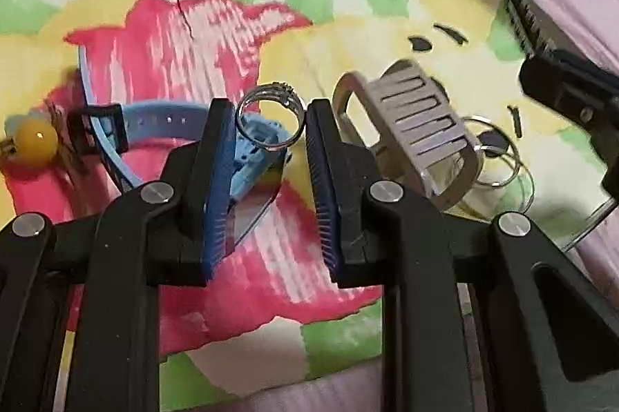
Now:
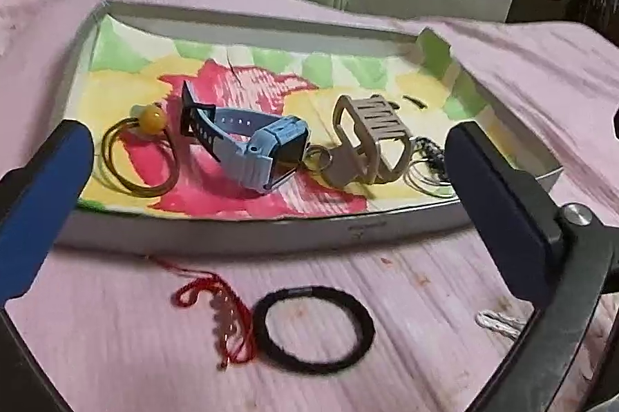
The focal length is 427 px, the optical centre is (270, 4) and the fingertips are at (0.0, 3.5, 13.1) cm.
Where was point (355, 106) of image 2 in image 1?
[371, 92]
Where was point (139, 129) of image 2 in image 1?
[19, 156]
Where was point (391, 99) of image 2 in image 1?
[417, 32]
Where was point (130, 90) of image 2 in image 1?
[20, 69]
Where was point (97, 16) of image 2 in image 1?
out of view
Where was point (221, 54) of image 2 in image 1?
out of view
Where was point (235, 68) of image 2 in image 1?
[185, 2]
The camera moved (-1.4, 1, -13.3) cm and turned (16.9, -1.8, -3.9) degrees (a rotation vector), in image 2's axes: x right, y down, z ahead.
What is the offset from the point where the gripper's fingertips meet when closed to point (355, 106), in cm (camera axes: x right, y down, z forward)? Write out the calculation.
Same point in image 1: (371, 92)
Lens distortion: small
Without the rotation = (371, 92) rotated by (-16.9, 1.8, 3.9) degrees = (387, 246)
Parallax in y = 246 - 106 = 140 px
Pixels from centre = 246 - 4 = 242 px
Depth = (focal length × move down - pixels from centre × move ahead) / parallax = (427 × 1 - 242 × (-13.3)) / 140 = (427 - (-3218.6)) / 140 = 3645.6 / 140 = 26.0 cm
Right of the camera ≈ 5.4 cm
Down from the camera ≈ 6.5 cm
From the fingertips = (right, down, depth) - fingertips = (5.4, 6.5, 26.0) - (0.0, 3.5, 13.1) = (5.4, 3.0, 12.9) cm
Is that point where the fingertips would close? no
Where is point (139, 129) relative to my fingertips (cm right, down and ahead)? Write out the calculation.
Same point in image 1: (19, 156)
Lens distortion: significant, but it mostly cancels in the depth
Without the rotation = (19, 156) rotated by (-16.9, 1.8, 3.9) degrees = (-17, 293)
Parallax in y = 293 - 129 = 164 px
Pixels from centre = 293 - 4 = 289 px
Depth = (focal length × move down - pixels from centre × move ahead) / parallax = (427 × 1 - 289 × (-13.3)) / 164 = (427 - (-3843.7)) / 164 = 4270.7 / 164 = 26.0 cm
Right of the camera ≈ -8.5 cm
Down from the camera ≈ 8.1 cm
From the fingertips = (right, down, depth) - fingertips = (-8.5, 8.1, 26.0) - (0.0, 3.5, 13.1) = (-8.5, 4.6, 12.9) cm
Is that point where the fingertips would close? no
